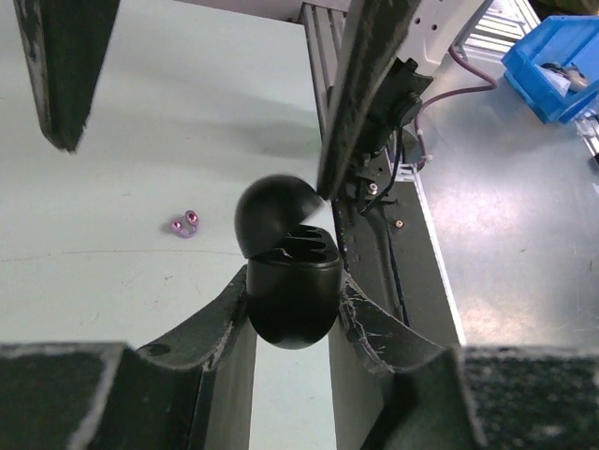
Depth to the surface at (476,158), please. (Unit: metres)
About 0.606 metres
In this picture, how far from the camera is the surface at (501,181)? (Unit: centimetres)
About 59.5 centimetres
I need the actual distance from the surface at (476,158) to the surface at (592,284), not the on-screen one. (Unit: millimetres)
About 231 millimetres
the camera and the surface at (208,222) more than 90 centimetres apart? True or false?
False
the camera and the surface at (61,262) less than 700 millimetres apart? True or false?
True
